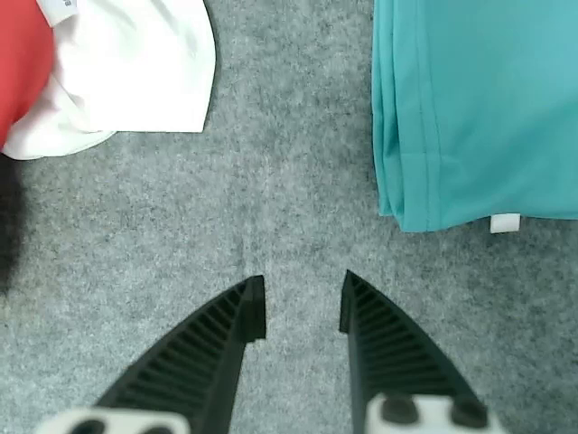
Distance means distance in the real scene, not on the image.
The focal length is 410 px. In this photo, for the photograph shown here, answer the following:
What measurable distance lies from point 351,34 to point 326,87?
0.097 ft

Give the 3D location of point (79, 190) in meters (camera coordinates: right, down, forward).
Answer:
(-0.120, -0.016, 0.235)

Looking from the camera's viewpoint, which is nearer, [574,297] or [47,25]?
[47,25]

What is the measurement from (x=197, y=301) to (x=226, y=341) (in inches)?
5.47

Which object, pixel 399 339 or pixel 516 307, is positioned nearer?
pixel 399 339

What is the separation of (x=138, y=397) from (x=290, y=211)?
0.152 m

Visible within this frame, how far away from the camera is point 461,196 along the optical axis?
0.207 meters

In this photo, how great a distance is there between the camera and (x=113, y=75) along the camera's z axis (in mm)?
209

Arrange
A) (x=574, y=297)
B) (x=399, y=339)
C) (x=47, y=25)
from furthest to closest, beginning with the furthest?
(x=574, y=297), (x=47, y=25), (x=399, y=339)

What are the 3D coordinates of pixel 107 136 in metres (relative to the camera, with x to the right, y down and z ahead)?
(-0.099, -0.045, 0.224)

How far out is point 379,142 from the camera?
213 millimetres

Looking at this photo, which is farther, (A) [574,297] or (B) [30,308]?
(B) [30,308]

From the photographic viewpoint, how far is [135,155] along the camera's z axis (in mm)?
230

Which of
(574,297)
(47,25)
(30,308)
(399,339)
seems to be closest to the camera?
(399,339)

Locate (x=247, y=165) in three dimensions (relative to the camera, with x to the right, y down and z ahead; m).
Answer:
(-0.022, -0.029, 0.223)

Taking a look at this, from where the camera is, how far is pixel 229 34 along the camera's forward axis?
0.717 feet

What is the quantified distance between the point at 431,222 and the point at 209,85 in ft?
0.443

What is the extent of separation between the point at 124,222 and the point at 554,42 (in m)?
0.247

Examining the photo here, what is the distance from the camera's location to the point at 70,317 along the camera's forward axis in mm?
243

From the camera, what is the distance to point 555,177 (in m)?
0.206

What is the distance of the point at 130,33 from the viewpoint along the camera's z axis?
0.677ft

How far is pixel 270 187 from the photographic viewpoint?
0.224 meters

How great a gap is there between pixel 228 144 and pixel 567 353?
21.4cm
